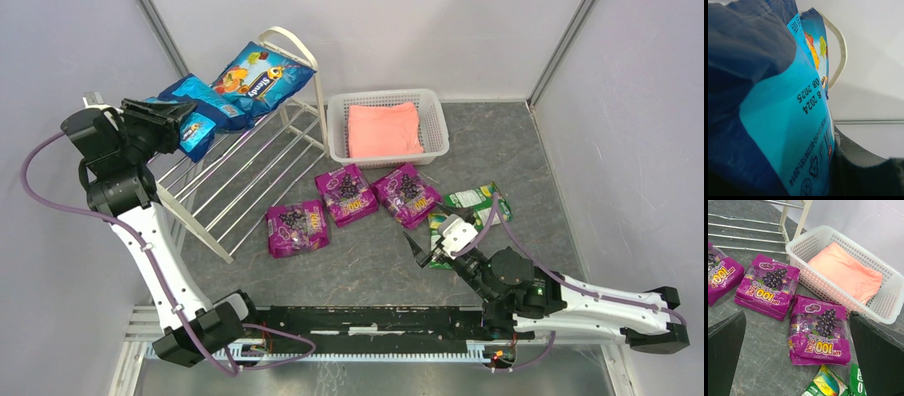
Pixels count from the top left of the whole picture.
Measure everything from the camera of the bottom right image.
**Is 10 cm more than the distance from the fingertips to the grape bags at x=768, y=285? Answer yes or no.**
No.

